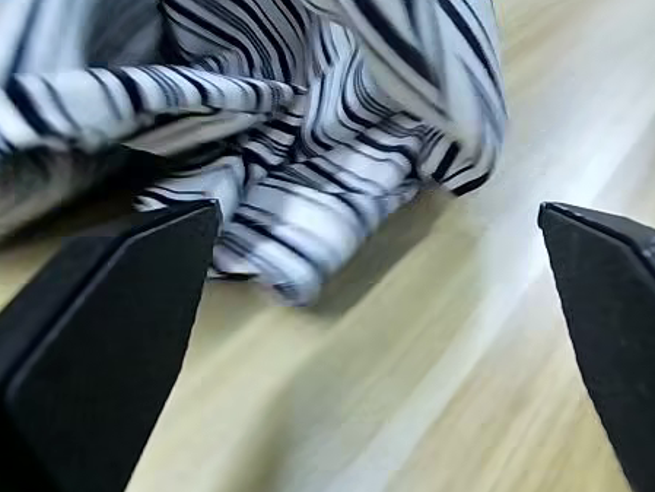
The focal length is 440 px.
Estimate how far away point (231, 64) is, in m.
0.178
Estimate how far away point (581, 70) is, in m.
0.247
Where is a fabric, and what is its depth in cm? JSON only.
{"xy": [263, 24], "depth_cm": 17.0}
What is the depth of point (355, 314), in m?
0.118
